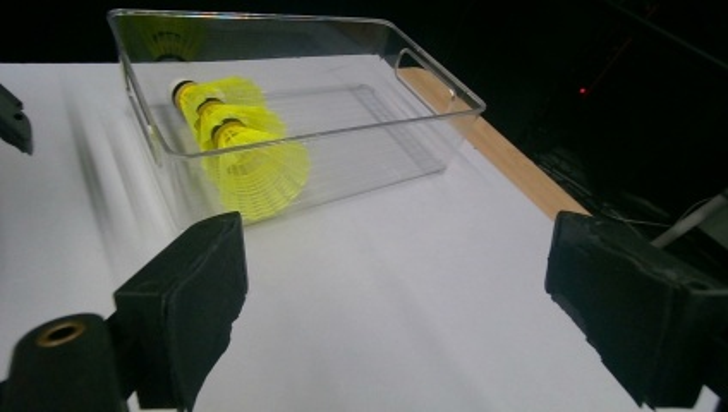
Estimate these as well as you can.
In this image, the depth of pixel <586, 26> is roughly 49 inches.
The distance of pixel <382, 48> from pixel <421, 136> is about 7 inches.
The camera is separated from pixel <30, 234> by 8 inches.
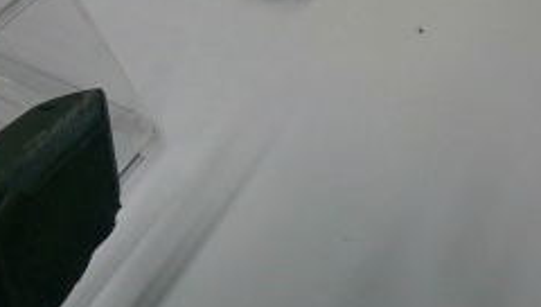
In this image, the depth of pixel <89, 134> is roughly 3 inches.
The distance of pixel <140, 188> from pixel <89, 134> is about 4 inches.
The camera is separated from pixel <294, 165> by 7 inches.
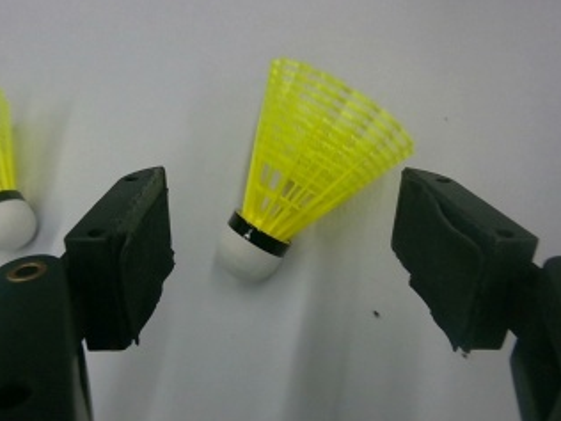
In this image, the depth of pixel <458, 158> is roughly 7 inches.
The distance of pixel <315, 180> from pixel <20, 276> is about 4 inches.
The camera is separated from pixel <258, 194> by 6 inches.
